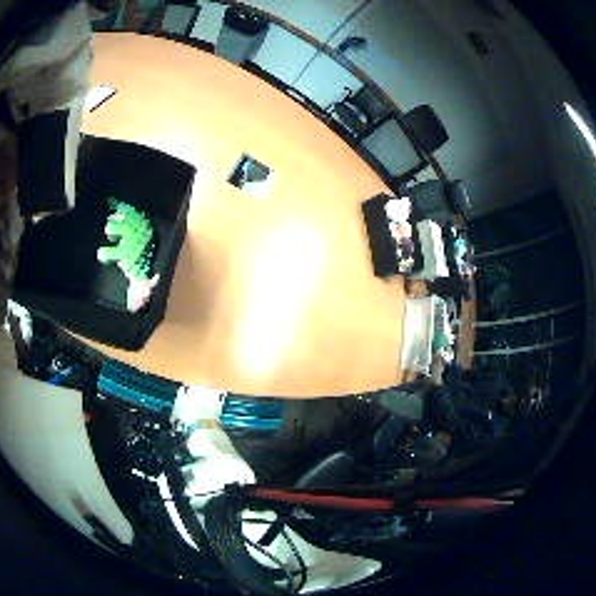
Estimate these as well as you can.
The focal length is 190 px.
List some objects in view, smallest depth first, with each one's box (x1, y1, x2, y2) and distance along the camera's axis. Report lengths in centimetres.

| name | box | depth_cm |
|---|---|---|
| green dinosaur toy | [97, 197, 160, 312] | 36.5 |
| small dark square object | [227, 155, 272, 190] | 63.2 |
| black storage bin | [362, 195, 424, 277] | 80.0 |
| white plush toy | [384, 197, 411, 222] | 87.4 |
| black office chair | [327, 85, 392, 140] | 181.5 |
| black office chair | [362, 105, 449, 190] | 210.9 |

